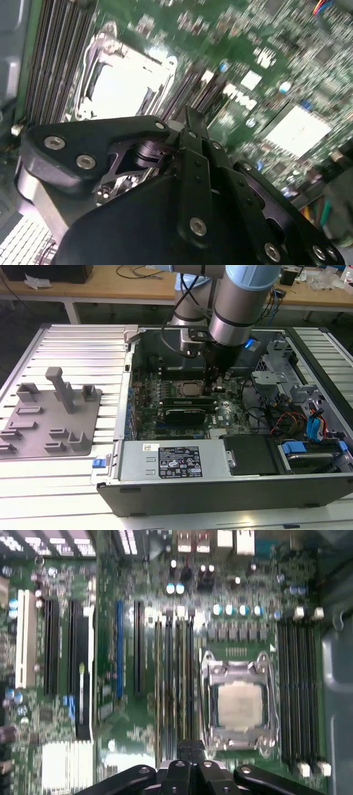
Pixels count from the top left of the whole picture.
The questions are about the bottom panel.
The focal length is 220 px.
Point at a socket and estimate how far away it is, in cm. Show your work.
Position in the image: (239, 705)
Endpoints: (208, 707), (275, 701)
Span in pixels = √((275 − 208)² + (707 − 701)²) = 67 px
Actual span ≈ 6.7 cm
Depth = focal length × actual span ÷ span in pixels = 220 × 6.7 ÷ 67 = 22.0 cm
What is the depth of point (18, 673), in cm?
18.8
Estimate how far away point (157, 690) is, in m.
0.209
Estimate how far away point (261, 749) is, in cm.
21.3
